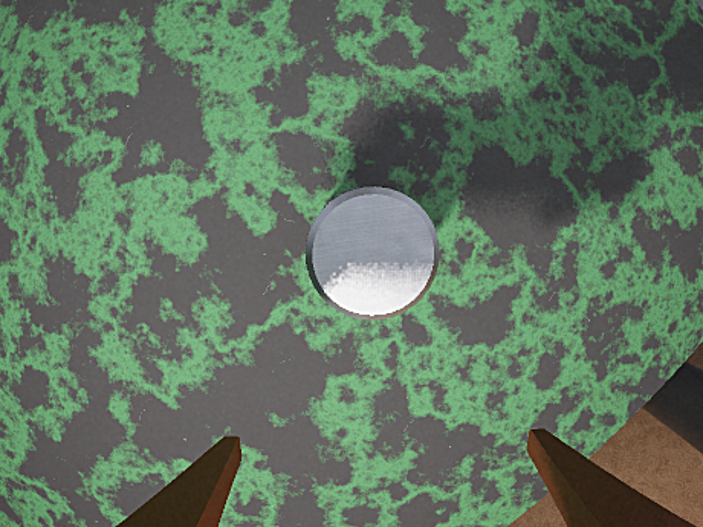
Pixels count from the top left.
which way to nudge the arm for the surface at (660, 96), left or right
right
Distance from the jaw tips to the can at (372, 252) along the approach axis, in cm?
approx. 10.3 centimetres
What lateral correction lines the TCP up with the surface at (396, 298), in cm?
1.1 centimetres right
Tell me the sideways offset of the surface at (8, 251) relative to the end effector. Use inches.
12.8 inches left
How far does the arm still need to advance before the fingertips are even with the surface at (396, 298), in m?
approx. 0.103 metres
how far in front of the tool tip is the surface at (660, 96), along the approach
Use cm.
approx. 22.8 centimetres
